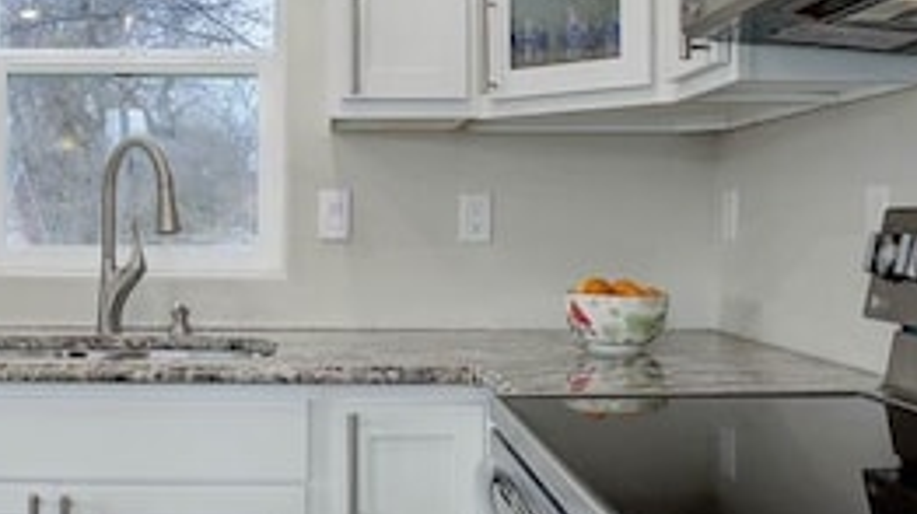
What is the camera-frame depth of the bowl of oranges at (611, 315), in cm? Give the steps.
Edge pixels: (566, 315), (667, 315)
True size parallel to the image plane ~ 18.9 cm
Size in pixels = 667 - 566 = 101 px
Focal length ~ 1070 px
Depth = focal length * true size / size in pixels = 1070 * 18.9 / 101 = 200.2 cm
